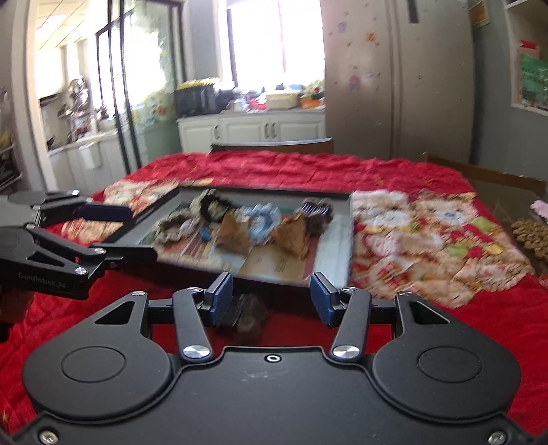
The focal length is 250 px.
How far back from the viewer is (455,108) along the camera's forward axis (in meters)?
1.068

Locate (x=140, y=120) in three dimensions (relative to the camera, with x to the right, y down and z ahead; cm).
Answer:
(-113.1, -81.4, 186.8)

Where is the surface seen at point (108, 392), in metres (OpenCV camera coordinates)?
(-0.034, 0.037, 0.035)

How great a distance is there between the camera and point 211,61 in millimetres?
2116

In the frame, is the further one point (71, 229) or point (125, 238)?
point (71, 229)

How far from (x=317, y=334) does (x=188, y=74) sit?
8.757 feet

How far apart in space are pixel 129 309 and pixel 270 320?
17.2 centimetres

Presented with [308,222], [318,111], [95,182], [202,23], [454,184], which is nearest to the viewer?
[308,222]

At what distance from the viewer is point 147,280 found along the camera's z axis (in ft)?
0.929

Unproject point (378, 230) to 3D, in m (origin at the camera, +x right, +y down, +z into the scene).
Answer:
(0.153, 0.021, 0.347)

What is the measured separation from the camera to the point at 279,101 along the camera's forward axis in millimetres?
1891

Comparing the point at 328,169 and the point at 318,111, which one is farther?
the point at 318,111

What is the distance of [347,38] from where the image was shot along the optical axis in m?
1.109

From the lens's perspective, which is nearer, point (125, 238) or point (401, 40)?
point (125, 238)

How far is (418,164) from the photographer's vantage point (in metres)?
0.574

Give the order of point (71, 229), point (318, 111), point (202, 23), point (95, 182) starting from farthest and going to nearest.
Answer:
point (95, 182)
point (202, 23)
point (318, 111)
point (71, 229)

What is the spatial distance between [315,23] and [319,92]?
72.3 centimetres

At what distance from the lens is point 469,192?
0.419m

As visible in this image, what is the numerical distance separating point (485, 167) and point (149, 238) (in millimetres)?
1543

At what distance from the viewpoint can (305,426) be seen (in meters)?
0.034

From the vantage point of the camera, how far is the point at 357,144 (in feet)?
4.521

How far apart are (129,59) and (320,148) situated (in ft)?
6.146

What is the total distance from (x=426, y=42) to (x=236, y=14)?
183.3 cm
